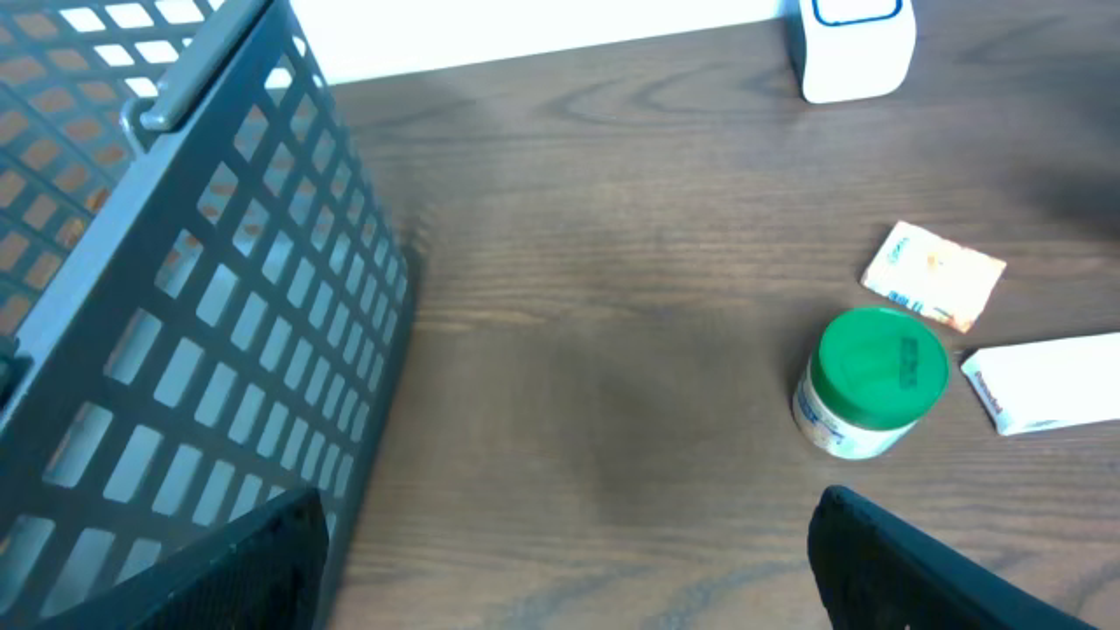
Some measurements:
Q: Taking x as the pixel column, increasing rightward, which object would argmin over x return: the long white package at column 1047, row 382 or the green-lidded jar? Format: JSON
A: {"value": "the green-lidded jar"}
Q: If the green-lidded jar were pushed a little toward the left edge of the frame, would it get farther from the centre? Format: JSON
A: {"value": "no"}
